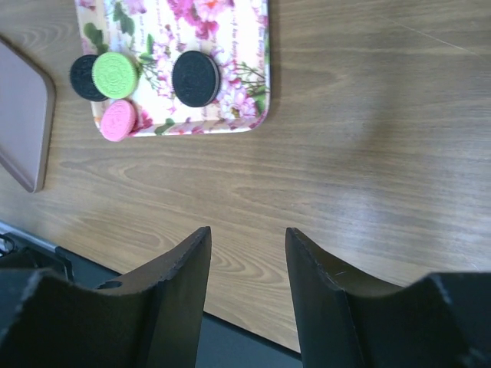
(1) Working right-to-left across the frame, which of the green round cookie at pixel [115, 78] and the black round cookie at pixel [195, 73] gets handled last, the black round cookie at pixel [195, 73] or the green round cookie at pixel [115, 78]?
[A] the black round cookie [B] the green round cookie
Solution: [B]
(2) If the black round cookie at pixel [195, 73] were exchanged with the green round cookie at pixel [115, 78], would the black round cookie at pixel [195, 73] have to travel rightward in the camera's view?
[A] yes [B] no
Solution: [B]
